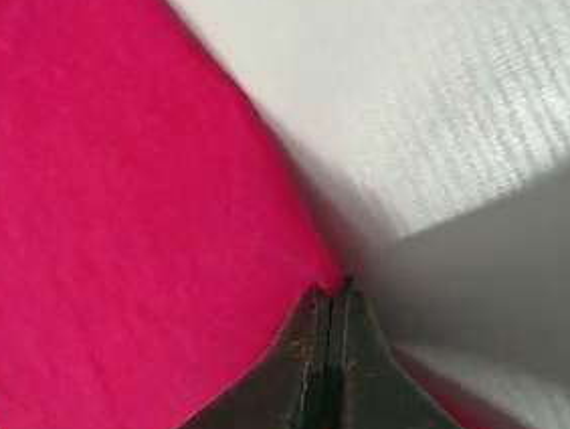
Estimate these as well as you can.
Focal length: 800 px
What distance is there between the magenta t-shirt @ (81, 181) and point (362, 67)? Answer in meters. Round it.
about 0.09m
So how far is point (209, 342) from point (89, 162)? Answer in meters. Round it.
about 0.05m
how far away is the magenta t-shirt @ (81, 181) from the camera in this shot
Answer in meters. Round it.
about 0.19m
